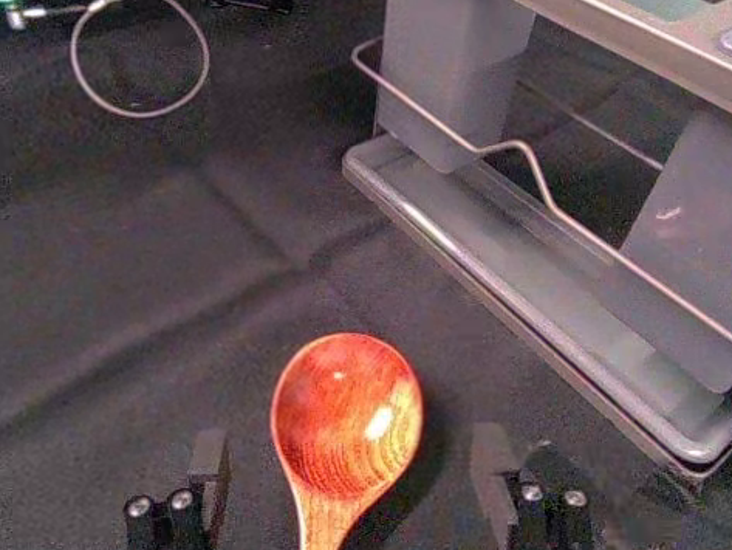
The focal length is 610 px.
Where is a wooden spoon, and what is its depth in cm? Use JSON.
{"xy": [348, 398], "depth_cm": 26.1}
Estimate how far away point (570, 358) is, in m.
0.275
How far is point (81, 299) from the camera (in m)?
0.320
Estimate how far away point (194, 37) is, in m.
0.494
